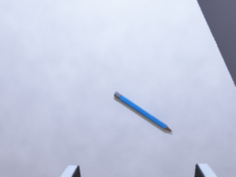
The pencil seen at (141, 111) on the left side of the tool? Answer yes or no.
No

How far does the hand need to go straight ahead to be even with the pencil seen at (141, 111)?
185 millimetres

